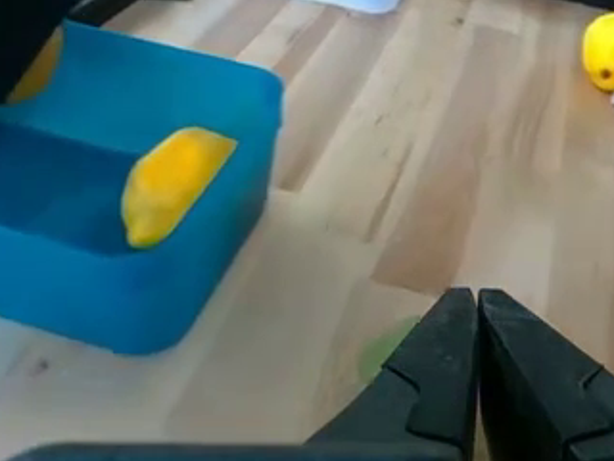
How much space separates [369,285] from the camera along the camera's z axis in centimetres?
28.8

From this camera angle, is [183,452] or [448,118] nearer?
[183,452]

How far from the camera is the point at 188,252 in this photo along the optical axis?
0.238 metres

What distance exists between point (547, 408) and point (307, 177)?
284 mm

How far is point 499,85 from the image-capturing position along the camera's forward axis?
1.354 feet

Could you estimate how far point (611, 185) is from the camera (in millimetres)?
340

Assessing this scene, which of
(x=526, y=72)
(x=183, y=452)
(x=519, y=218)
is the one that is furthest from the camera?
(x=526, y=72)

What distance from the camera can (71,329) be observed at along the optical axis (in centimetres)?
26.3

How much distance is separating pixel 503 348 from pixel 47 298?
0.694 feet

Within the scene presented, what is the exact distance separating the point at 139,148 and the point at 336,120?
0.113m

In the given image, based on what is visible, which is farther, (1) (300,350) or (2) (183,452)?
(1) (300,350)

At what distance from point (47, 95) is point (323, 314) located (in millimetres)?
190

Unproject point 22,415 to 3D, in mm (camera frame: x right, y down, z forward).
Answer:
(-100, 66, 246)

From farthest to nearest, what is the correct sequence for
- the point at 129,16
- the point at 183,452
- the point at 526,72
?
the point at 129,16 > the point at 526,72 > the point at 183,452

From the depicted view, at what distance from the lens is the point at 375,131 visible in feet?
1.224

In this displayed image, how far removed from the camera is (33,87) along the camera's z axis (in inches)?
11.40

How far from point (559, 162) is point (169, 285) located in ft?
0.783

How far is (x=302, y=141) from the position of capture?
14.38 inches

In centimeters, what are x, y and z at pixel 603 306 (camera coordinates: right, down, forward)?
(14.1, 3.7, 27.7)

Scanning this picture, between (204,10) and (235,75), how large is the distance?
19.7cm

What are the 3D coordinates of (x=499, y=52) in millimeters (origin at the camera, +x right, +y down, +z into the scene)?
(144, -133, 446)

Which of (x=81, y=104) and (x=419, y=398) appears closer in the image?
(x=419, y=398)

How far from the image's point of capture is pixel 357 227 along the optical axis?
1.033 feet
